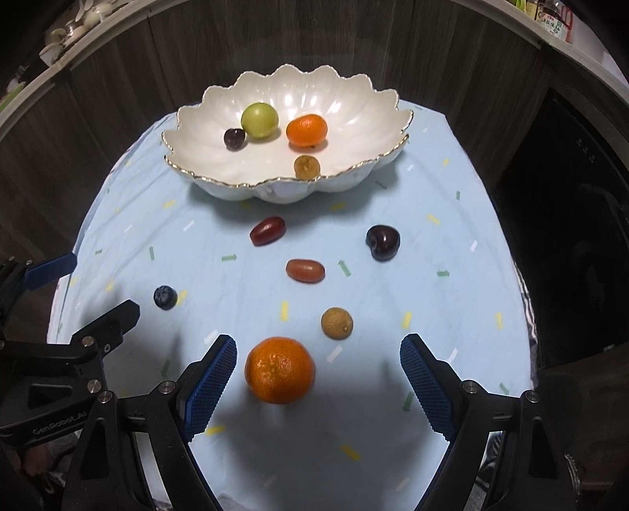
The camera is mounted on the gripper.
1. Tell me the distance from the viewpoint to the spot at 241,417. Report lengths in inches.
5.8
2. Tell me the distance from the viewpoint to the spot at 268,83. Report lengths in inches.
11.3
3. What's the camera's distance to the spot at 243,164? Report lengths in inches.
10.2
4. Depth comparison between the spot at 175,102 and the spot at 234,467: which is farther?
spot at 175,102
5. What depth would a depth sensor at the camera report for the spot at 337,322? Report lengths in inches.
6.5
